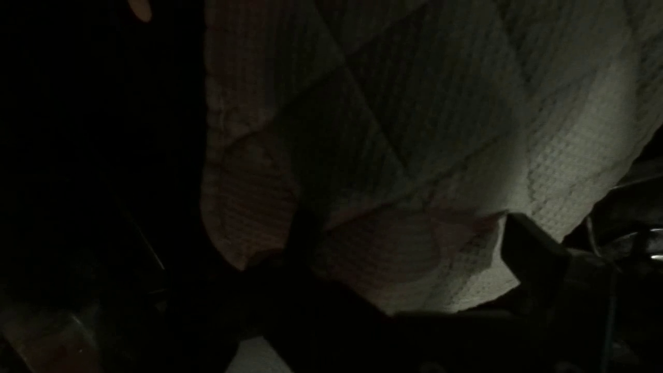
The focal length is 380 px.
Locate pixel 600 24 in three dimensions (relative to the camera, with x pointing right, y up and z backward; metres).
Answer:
(0.092, 0.056, -0.131)

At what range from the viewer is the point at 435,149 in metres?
0.135

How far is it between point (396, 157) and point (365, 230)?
31 mm

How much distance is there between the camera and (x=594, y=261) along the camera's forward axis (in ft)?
0.384

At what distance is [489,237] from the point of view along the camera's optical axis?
0.157 metres

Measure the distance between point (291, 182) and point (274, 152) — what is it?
1.3cm

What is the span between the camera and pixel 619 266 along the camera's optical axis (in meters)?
0.245

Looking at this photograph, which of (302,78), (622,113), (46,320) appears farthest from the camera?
(46,320)

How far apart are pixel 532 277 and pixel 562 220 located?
49 mm

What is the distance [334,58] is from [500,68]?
0.182ft

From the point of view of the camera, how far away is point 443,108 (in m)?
0.129

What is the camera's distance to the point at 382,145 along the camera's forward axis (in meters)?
0.134

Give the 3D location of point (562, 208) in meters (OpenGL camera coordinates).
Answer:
(0.102, -0.009, -0.169)

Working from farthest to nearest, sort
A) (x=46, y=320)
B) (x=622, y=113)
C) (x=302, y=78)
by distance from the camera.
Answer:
(x=46, y=320)
(x=622, y=113)
(x=302, y=78)

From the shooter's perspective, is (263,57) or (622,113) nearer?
(263,57)

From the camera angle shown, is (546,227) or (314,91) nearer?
(314,91)

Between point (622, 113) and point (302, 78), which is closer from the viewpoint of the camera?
point (302, 78)

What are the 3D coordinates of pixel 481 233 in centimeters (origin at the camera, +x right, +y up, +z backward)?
(6.1, -1.9, -15.7)

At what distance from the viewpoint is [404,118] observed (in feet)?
0.427

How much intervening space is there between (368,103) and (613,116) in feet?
0.333

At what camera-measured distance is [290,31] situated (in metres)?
0.125

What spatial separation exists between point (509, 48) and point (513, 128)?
2.8 cm

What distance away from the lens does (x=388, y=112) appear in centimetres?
12.9
